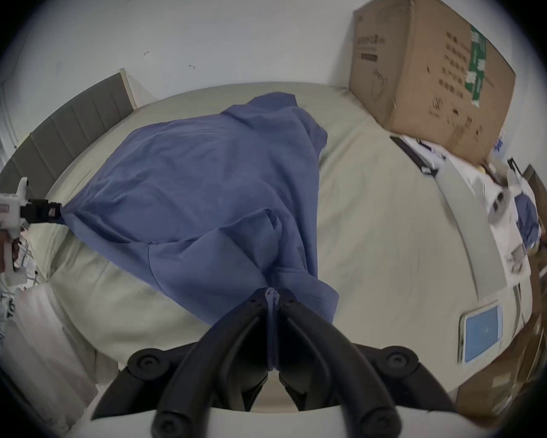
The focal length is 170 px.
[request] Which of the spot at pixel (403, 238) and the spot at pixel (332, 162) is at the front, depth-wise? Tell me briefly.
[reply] The spot at pixel (403, 238).
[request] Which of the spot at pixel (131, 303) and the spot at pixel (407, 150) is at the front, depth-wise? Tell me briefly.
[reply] The spot at pixel (131, 303).
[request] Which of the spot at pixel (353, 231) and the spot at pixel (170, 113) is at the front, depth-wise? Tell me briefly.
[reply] The spot at pixel (353, 231).
